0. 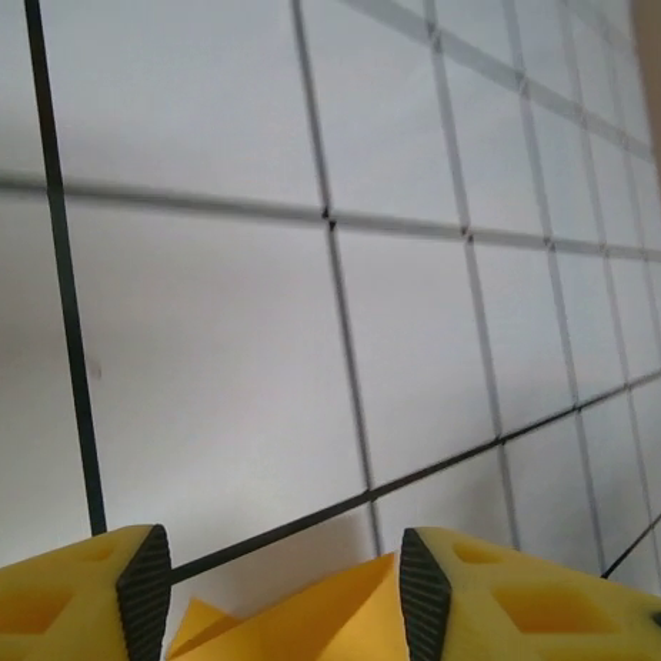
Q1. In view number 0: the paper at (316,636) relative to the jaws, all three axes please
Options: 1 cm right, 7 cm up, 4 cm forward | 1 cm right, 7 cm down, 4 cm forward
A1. 1 cm right, 7 cm down, 4 cm forward

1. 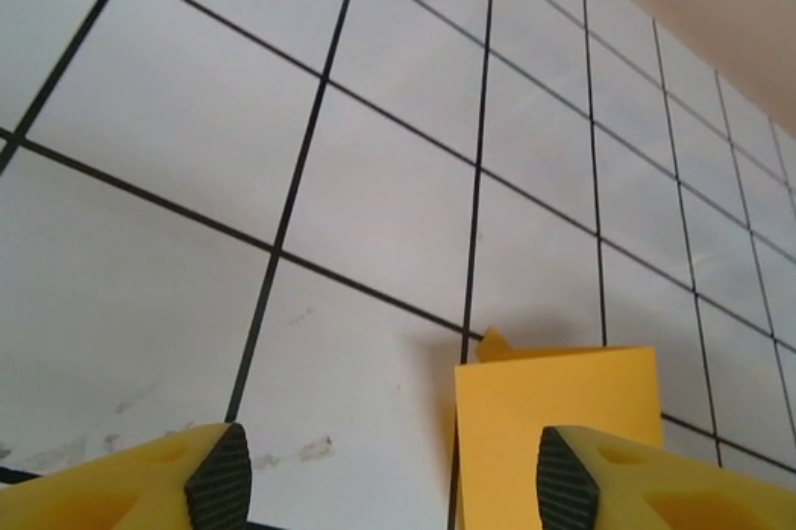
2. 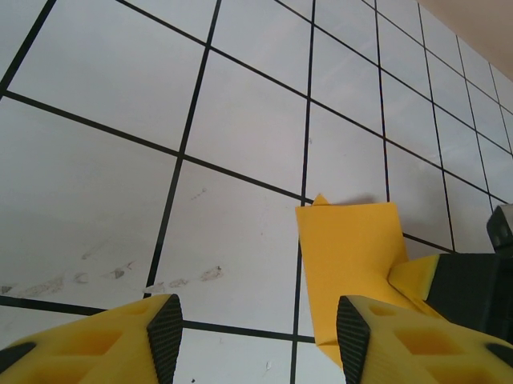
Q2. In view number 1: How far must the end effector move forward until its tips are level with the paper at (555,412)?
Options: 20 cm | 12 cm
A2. 12 cm

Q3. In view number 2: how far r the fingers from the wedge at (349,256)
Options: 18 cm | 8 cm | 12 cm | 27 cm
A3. 18 cm

